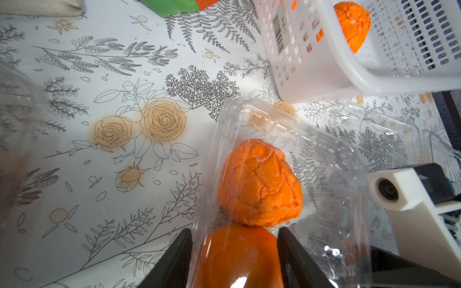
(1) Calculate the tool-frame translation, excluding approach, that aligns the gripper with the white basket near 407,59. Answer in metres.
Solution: 0.317 right / 0.083 up
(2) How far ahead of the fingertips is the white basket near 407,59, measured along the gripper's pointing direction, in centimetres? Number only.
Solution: 26.4
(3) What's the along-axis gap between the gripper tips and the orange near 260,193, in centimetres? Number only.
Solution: 2.9
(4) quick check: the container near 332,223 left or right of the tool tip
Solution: right
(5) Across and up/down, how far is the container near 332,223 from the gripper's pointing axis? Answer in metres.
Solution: 0.122 right / 0.085 down
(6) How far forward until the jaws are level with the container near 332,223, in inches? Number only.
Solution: 2.9
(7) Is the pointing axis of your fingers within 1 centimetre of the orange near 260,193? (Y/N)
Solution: N
